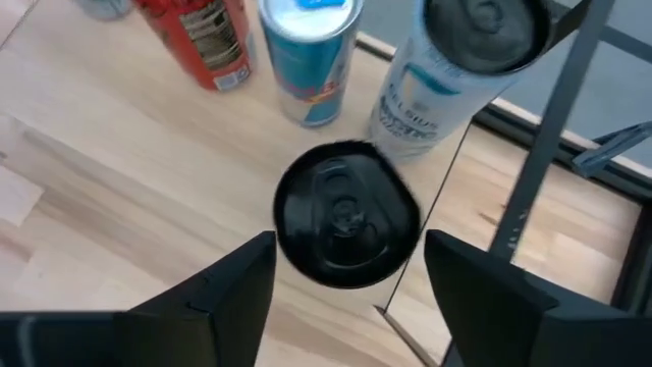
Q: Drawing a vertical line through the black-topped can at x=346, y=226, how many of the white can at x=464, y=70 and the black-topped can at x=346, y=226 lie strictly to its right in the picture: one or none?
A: one
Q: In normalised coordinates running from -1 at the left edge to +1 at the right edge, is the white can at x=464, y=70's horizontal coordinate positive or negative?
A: positive
